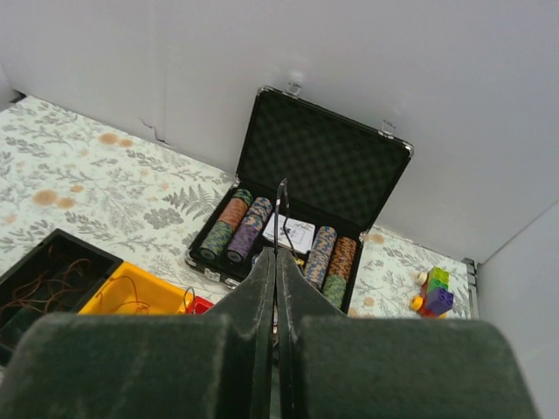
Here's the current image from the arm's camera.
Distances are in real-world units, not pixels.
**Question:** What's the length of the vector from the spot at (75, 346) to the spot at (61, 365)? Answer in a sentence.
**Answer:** The distance is about 0.2 cm.

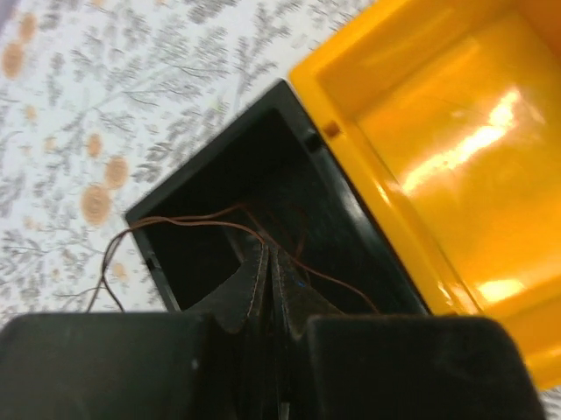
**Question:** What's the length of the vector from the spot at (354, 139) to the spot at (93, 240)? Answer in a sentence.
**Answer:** The distance is about 27.4 cm.

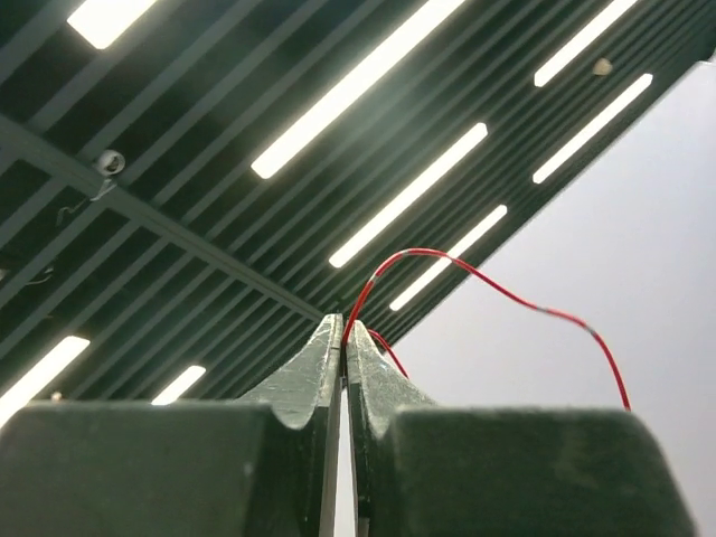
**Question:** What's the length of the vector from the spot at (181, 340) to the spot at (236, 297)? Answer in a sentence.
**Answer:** The distance is about 33.5 cm.

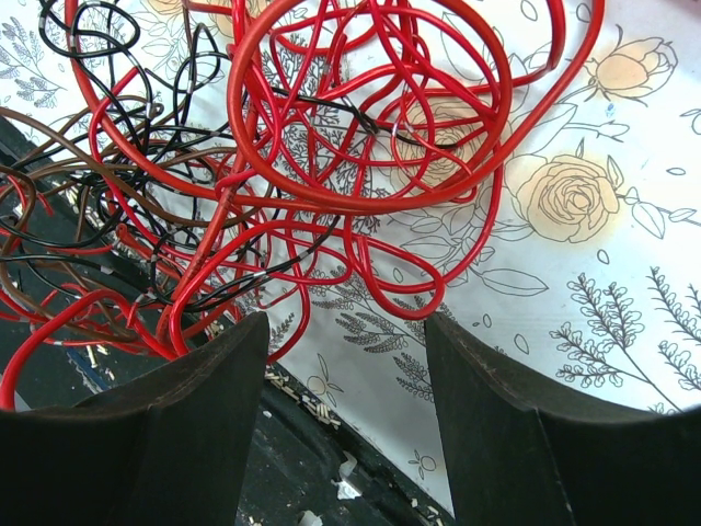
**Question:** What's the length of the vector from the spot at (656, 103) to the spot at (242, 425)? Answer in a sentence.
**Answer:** The distance is about 14.5 cm.

